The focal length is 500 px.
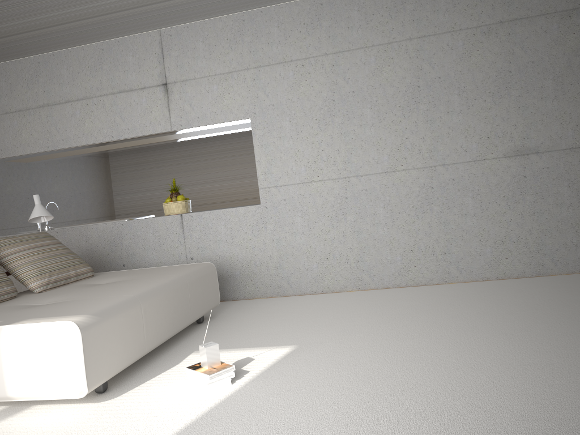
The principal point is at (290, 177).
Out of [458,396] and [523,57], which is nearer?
[458,396]

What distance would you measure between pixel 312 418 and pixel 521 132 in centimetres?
364

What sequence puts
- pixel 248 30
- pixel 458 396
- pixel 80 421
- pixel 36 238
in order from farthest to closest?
pixel 248 30 > pixel 36 238 > pixel 80 421 > pixel 458 396

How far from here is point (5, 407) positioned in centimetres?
307

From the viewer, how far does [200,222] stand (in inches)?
221

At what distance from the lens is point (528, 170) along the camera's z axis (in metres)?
4.87

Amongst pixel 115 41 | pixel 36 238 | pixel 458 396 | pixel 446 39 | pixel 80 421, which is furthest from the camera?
pixel 115 41

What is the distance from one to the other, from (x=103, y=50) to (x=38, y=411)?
4.18m

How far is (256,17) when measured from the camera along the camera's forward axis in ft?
18.0

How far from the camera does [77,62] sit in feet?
19.6

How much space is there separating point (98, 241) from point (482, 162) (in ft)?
14.3

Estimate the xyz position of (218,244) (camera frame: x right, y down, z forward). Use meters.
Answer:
(-0.79, 0.74, 5.56)

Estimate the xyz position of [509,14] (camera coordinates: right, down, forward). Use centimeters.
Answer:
(215, -160, 491)

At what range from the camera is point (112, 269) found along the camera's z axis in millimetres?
5851

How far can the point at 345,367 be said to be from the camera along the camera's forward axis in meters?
3.03

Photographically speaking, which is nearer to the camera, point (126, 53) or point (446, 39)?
point (446, 39)

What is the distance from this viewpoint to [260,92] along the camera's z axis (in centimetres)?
547

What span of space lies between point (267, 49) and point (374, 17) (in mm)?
1181

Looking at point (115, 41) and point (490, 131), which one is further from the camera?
point (115, 41)

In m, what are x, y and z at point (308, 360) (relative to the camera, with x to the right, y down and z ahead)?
(0.12, 1.19, 3.24)

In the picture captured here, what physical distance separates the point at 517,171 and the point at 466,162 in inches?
18.9

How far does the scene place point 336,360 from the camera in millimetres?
3178

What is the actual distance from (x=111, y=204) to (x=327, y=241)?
6454mm
